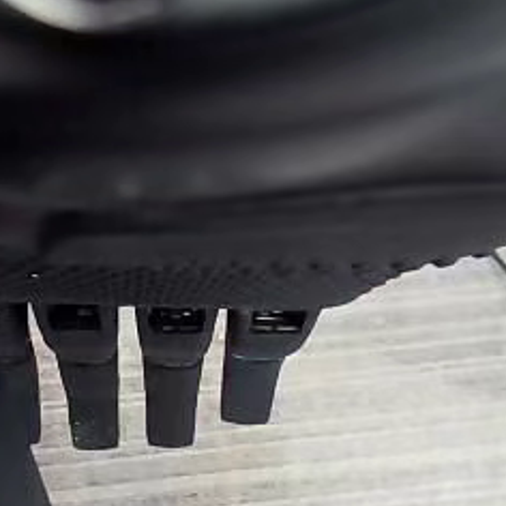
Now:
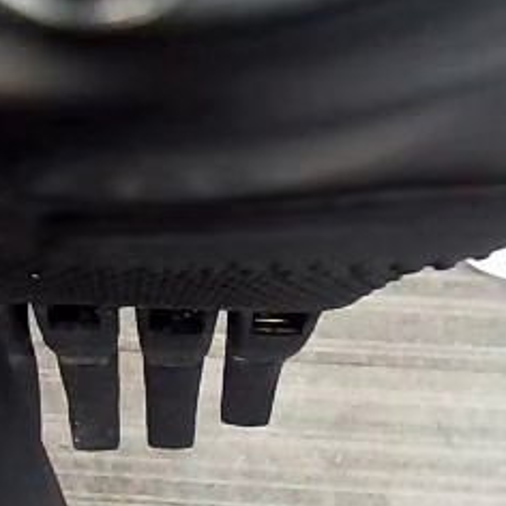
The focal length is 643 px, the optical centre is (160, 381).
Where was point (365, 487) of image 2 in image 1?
hidden
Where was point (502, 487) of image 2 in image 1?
[380, 338]
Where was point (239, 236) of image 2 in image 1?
on the gripper
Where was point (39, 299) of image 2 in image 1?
on the gripper
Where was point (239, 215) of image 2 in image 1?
on the gripper
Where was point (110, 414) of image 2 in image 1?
on the gripper
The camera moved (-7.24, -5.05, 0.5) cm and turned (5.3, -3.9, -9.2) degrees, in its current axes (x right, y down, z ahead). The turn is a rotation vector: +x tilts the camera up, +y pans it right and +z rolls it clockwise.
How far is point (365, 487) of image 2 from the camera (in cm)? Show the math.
Same point in image 1: hidden, so can't triangulate
Depth ≈ 66.3 cm
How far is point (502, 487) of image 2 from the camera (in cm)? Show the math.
Same point in image 1: (380, 338)
Lens distortion: small
With the camera's turn undone = (380, 338) rotated by (-5.3, 3.9, 9.2) degrees = (430, 437)
Disparity in x = 430 − 502 = -72 px
Pixels from centre = 430 − 160 = 270 px
Depth = (focal length × move right − pixels from centre × move ahead) / disparity = (643 × (-7.24) − 270 × 0.5) / (-72) = (-4655.32 − 135) / (-72) = -4790.32 / (-72) = 66.5 cm
